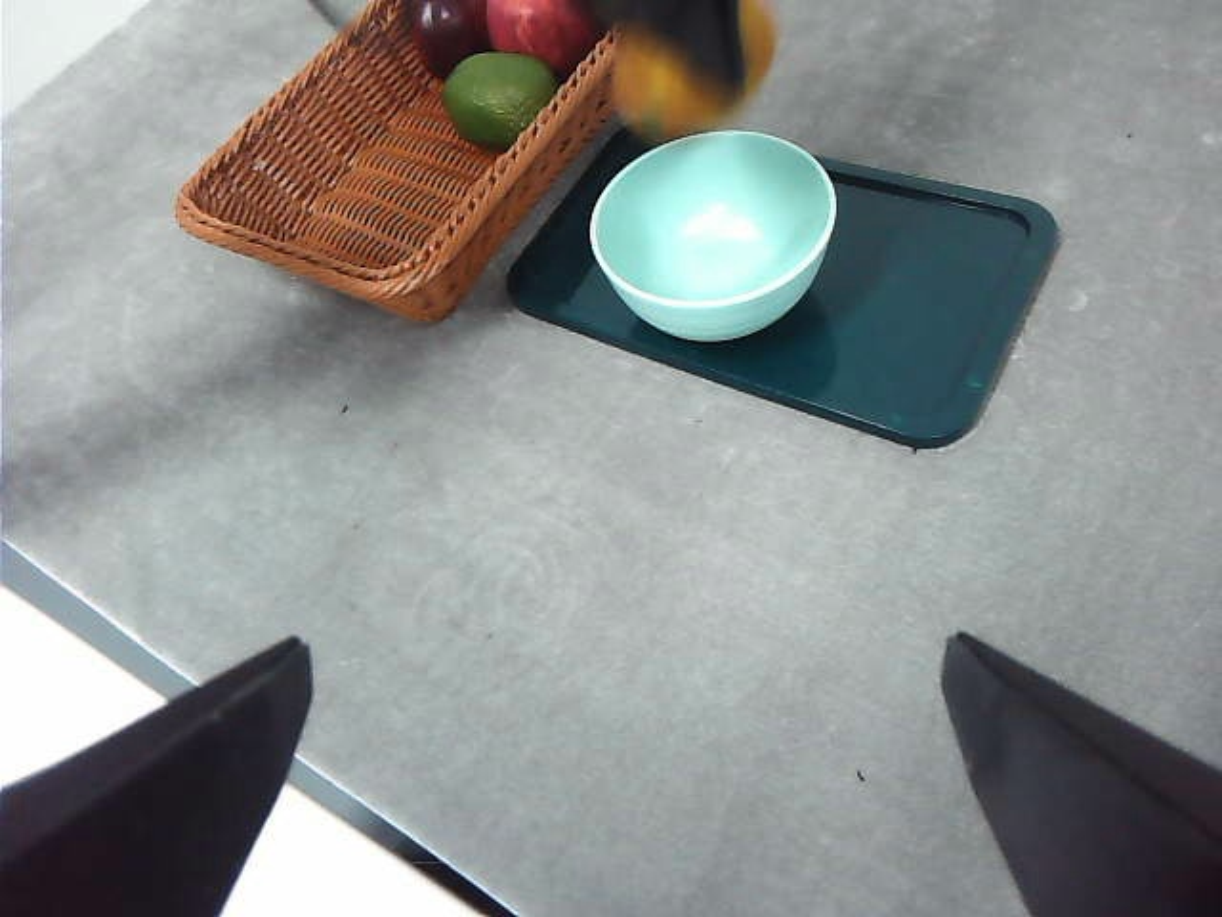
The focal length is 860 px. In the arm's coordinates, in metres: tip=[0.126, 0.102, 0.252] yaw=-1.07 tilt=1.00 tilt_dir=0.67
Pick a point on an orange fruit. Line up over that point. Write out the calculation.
Orange fruit: pixel (673, 79)
Where the gripper would land: (780, 906)
Offset right in the image ≈ -0.001 m
Offset up in the image ≈ 0.246 m
Image right, in the arm's axes = (cos(yaw), sin(yaw)) = (cos(-1.07), sin(-1.07)) = (0.480, -0.877)
Image up, in the arm's axes = (-sin(yaw), cos(yaw)) = (0.877, 0.480)
Move = offset right × image right + offset up × image up = -0.001 × (0.480, -0.877) + 0.246 × (0.877, 0.480) = (0.215, 0.119) m
New position = tip + move = (0.126, 0.102) + (0.215, 0.119) = (0.341, 0.221) m
Length of the move = √(0.215² + 0.119²) = 0.246 m
Lined up to begin with (within 0.02 m)? 0.246 ≥ 0.02, so no
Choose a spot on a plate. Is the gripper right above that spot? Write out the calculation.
Plate: pixel (917, 325)
Where the gripper would land: (780, 906)
Offset right in the image ≈ 0.092 m
Offset up in the image ≈ 0.256 m
Image right, in the arm's axes = (cos(yaw), sin(yaw)) = (cos(-1.07), sin(-1.07)) = (0.480, -0.877)
Image up, in the arm's axes = (-sin(yaw), cos(yaw)) = (0.877, 0.480)
Move = offset right × image right + offset up × image up = 0.092 × (0.480, -0.877) + 0.256 × (0.877, 0.480) = (0.269, 0.042) m
New position = tip + move = (0.126, 0.102) + (0.269, 0.042) = (0.395, 0.144) m
Length of the move = √(0.269² + 0.042²) = 0.272 m
Lined up (within 0.02 m)? 0.272 ≥ 0.02, so no
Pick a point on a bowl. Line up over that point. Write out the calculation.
Bowl: pixel (711, 230)
Where the gripper would land: (780, 906)
Offset right in the image ≈ -0.004 m
Offset up in the image ≈ 0.325 m
Image right, in the arm's axes = (cos(yaw), sin(yaw)) = (cos(-1.07), sin(-1.07)) = (0.480, -0.877)
Image up, in the arm's axes = (-sin(yaw), cos(yaw)) = (0.877, 0.480)
Move = offset right × image right + offset up × image up = -0.004 × (0.480, -0.877) + 0.325 × (0.877, 0.480) = (0.283, 0.160) m
New position = tip + move = (0.126, 0.102) + (0.283, 0.160) = (0.409, 0.262) m
Length of the move = √(0.283² + 0.160²) = 0.325 m
Lined up to begin with (within 0.02 m)? 0.325 ≥ 0.02, so no
